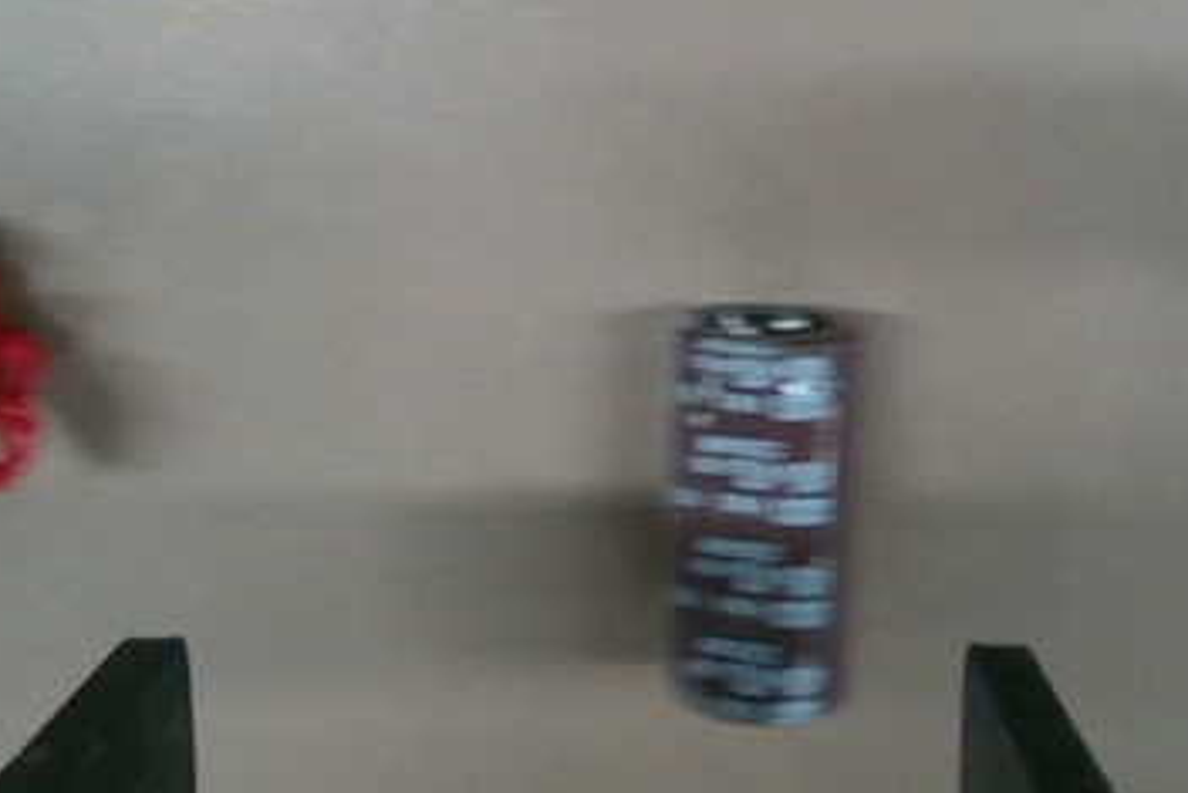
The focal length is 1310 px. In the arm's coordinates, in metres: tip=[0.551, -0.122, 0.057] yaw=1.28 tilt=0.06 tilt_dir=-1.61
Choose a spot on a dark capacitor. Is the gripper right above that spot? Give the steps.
Dark capacitor: at (764, 511)
Spot straight below the gripper: (620, 538)
Gap right in the image ~ 0.025 m
Gap up in the image ~ 0.015 m
Image right, in the arm's axes = (cos(yaw), sin(yaw)) = (cos(1.28), sin(1.28)) = (0.287, 0.958)
Image up, in the arm's axes = (-sin(yaw), cos(yaw)) = (-0.958, 0.287)
Move = gap right * image right + gap up * image up = 0.025 * (0.287, 0.958) + 0.015 * (-0.958, 0.287) = (-0.007, 0.028) m
Target = tip + move = (0.551, -0.122) + (-0.007, 0.028) = (0.544, -0.094) m
Length of the move = sqrt((-0.007)**2 + 0.028**2) = 0.029 m
Lined up (within 0.02 m)? 0.029 >= 0.02, so no
